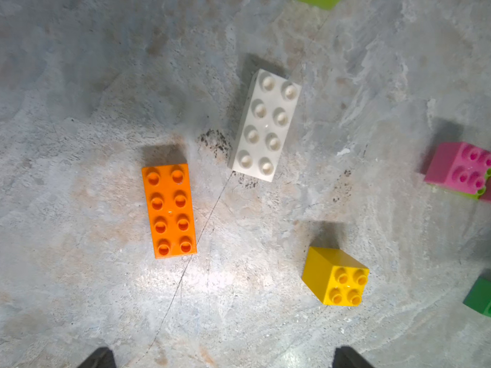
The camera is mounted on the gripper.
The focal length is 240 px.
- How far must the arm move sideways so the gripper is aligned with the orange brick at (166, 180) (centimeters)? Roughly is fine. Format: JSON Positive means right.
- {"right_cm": -4}
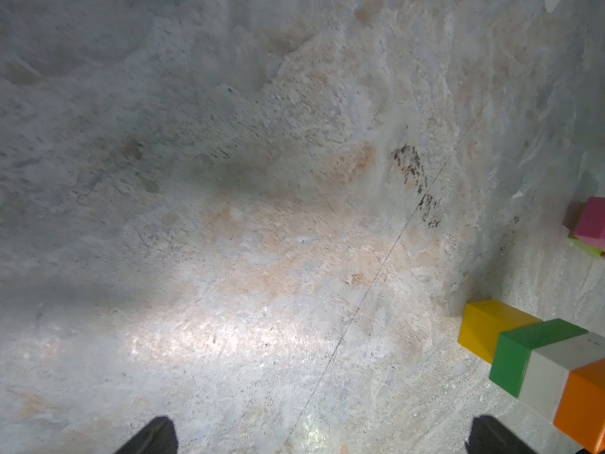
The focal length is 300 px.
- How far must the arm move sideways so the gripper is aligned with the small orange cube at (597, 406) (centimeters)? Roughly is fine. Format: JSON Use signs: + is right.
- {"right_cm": 13}
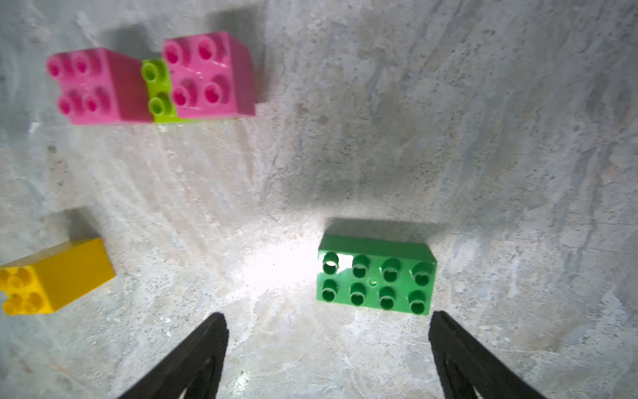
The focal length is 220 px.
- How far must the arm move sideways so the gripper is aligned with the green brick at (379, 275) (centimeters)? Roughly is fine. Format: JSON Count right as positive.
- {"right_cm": 3}
